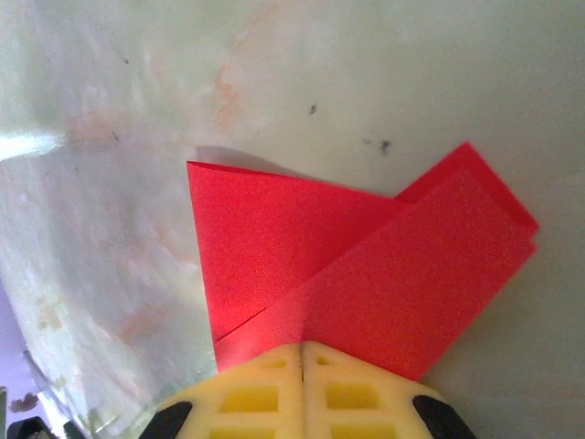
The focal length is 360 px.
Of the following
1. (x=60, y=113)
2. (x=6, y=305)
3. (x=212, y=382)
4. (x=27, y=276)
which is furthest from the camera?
(x=6, y=305)

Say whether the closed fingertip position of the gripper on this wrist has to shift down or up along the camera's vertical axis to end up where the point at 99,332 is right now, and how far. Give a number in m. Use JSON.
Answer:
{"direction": "down", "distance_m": 0.036}

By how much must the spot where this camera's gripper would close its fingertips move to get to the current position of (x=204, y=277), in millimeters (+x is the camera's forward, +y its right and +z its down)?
(21, -31, -18)

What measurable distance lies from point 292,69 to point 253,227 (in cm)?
3.8

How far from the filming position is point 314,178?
0.075m

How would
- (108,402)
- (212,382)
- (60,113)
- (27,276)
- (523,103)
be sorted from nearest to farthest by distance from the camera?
(523,103), (212,382), (60,113), (108,402), (27,276)

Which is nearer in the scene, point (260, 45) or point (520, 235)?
point (520, 235)

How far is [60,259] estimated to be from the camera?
0.239 meters

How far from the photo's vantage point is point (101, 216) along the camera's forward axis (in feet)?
0.539

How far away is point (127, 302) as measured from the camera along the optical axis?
0.175 meters

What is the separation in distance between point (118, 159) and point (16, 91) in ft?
0.374

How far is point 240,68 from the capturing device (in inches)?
3.14

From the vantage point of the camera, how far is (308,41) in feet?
0.219

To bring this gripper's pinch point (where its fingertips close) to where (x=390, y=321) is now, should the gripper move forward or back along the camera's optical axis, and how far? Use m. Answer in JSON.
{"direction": "back", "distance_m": 0.022}

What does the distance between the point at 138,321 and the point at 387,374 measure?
0.140 metres

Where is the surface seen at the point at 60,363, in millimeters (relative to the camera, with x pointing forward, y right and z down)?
(369, -246, 150)

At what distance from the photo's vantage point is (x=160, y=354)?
0.167 m

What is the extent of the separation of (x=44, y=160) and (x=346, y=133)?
200mm

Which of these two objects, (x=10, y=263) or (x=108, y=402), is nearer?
(x=108, y=402)

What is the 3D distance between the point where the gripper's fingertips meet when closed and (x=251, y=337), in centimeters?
1.8

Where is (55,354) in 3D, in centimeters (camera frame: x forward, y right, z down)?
(37.3, -25.4, 14.2)

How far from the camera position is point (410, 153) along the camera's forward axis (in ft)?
0.198

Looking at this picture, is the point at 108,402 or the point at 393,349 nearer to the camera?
the point at 393,349

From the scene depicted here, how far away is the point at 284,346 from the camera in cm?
8.7

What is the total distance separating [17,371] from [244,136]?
723mm

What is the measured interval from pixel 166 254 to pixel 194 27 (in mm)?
78

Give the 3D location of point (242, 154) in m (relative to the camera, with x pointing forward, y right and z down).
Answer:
(0.088, -0.013, -0.016)
